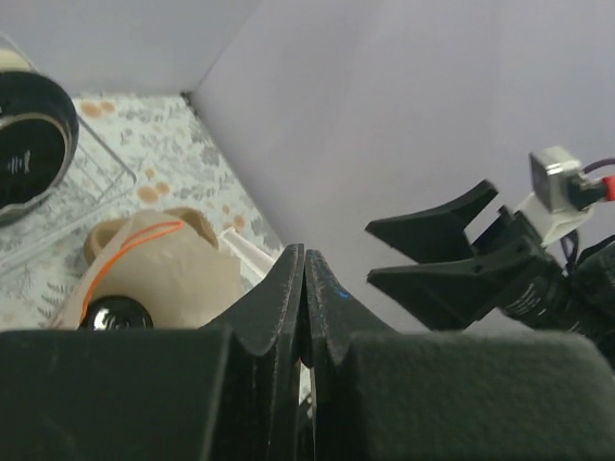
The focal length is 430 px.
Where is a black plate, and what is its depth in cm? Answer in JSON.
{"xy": [23, 117], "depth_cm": 49.4}
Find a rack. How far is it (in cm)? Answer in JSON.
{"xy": [97, 178], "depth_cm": 73.6}
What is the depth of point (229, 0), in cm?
86.6
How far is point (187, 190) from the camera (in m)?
0.866
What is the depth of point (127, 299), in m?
0.513
